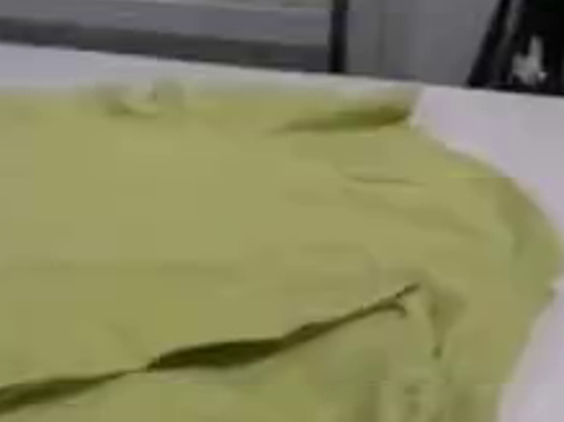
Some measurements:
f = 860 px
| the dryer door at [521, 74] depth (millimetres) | Not in the image |
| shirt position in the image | [57, 245] |
